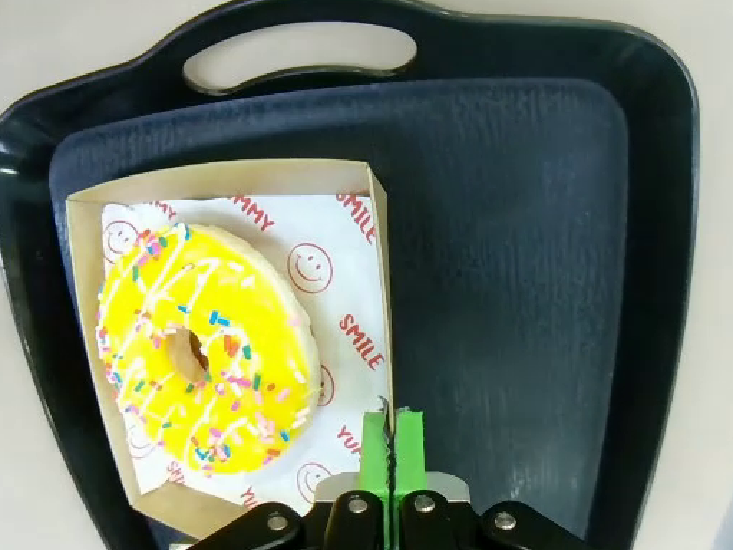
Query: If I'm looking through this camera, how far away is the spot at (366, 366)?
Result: roughly 16.5 cm
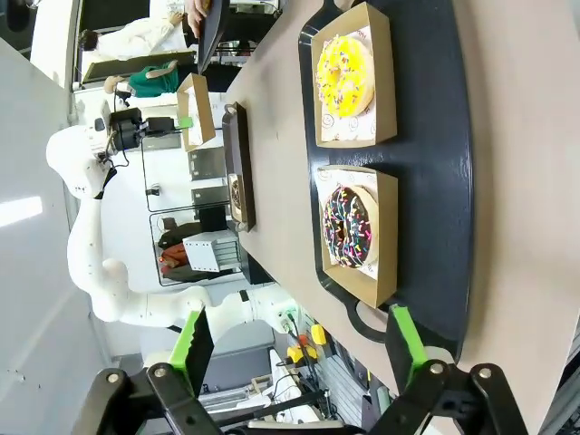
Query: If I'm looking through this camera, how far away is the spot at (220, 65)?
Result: roughly 269.3 cm
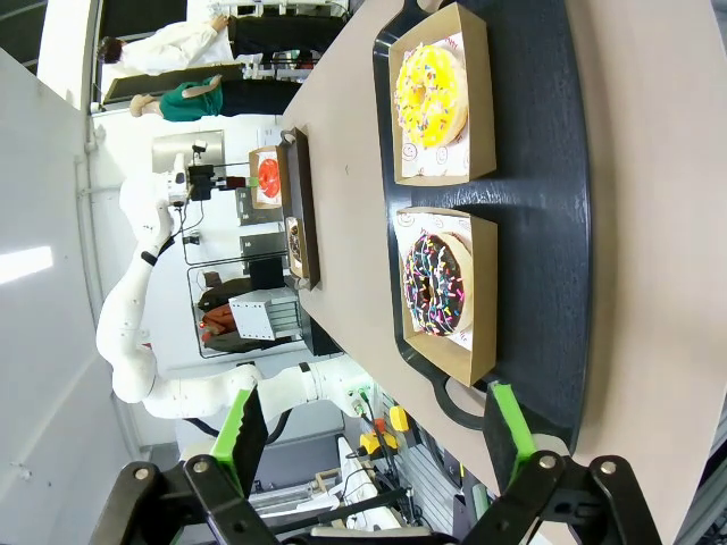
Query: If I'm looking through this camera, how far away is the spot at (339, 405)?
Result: roughly 114.4 cm
